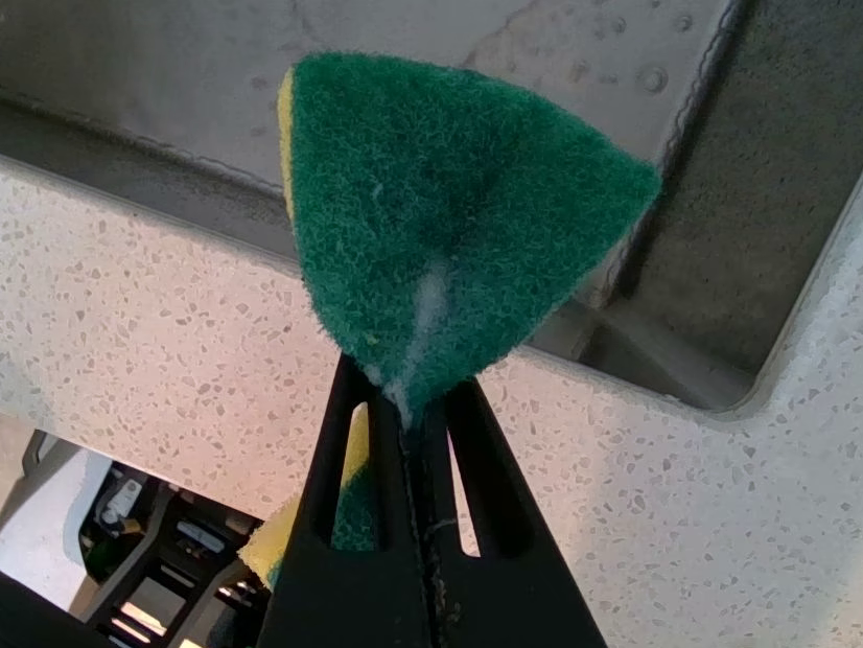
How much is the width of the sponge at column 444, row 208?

4.4 centimeters

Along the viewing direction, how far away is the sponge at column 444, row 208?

10.0 centimeters

